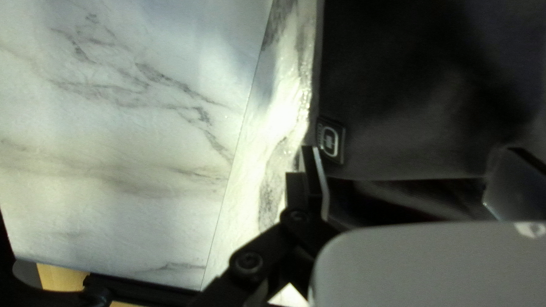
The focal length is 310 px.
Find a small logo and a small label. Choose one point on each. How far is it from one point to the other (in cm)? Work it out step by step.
Small logo: at (531, 229), depth ≈ 7.6 cm
Small label: at (330, 130), depth ≈ 16.3 cm
Gap across the image ≈ 4.8 cm
Depth gap = 16.3 − 7.6 = 8.7 cm
Straight-line distance = √(gap across the image² + depth gap²) = √(4.8² + 8.7²) = 9.9 cm
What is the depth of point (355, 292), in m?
0.064
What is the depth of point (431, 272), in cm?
6.6
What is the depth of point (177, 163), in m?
0.199
